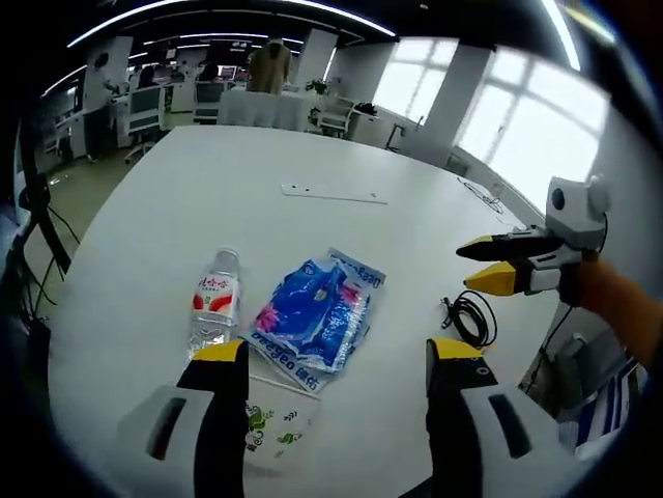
the blue plastic tissue pack breadth (inches): 5
